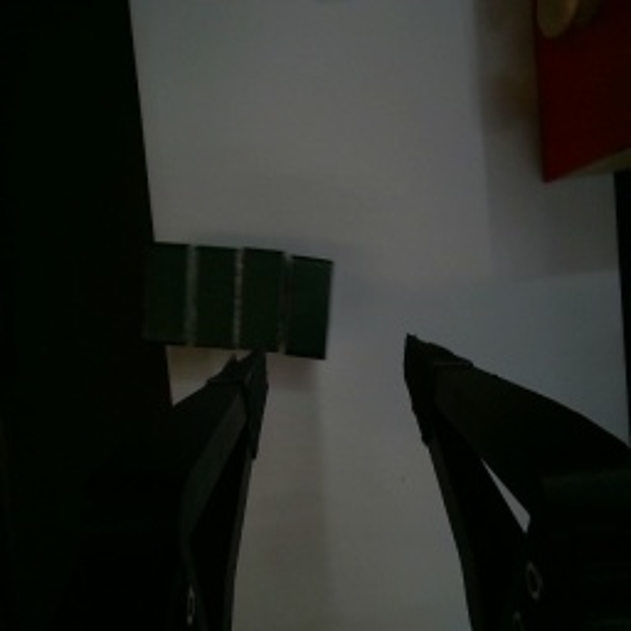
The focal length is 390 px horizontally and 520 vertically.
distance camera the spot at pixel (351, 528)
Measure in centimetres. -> 23.3
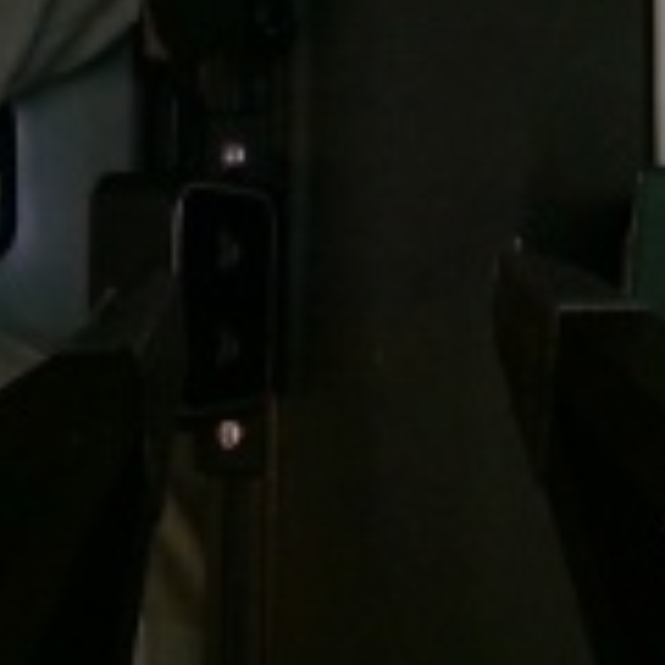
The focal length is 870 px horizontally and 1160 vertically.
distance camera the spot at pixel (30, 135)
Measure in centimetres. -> 49.1
